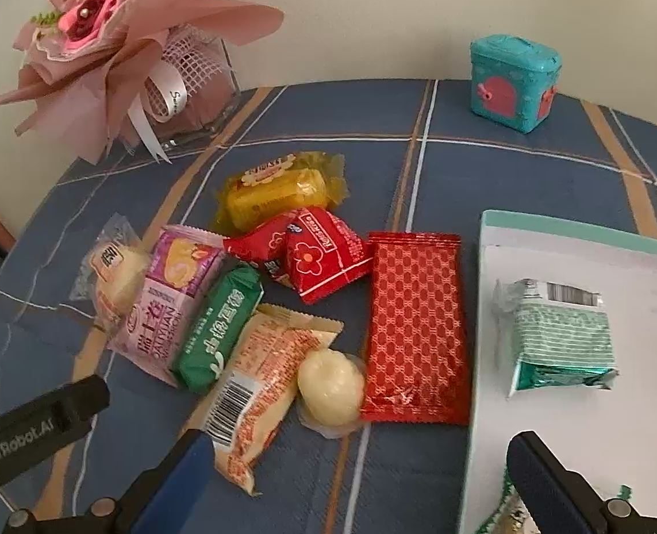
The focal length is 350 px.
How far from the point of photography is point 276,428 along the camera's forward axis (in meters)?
0.168

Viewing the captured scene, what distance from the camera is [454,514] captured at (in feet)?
0.435

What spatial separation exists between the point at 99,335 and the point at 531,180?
382 millimetres

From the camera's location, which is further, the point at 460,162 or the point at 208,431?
the point at 460,162

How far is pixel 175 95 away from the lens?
0.946ft

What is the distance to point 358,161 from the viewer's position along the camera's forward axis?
301 mm

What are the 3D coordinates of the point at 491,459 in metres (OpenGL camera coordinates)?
(0.081, -0.094, -0.143)

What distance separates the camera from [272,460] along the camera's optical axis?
169 mm

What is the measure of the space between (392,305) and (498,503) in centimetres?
12.2

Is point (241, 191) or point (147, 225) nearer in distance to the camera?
point (241, 191)

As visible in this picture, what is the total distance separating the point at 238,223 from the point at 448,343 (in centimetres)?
16.5

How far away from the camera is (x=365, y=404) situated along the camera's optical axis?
0.168m

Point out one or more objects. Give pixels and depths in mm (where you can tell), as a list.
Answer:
- red patterned pack (418, 326): 188 mm
- glass vase (222, 88)
- green pack (219, 329): 186 mm
- yellow cake (280, 193): 240 mm
- pink door (500, 98): 291 mm
- barcode (229, 411): 155 mm

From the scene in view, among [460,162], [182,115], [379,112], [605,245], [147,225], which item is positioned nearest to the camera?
[605,245]

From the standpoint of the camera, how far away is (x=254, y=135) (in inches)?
14.78

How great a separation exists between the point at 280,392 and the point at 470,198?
0.194m

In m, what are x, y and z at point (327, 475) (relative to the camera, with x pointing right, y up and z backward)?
(-0.002, -0.106, -0.159)

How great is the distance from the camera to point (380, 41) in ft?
1.256
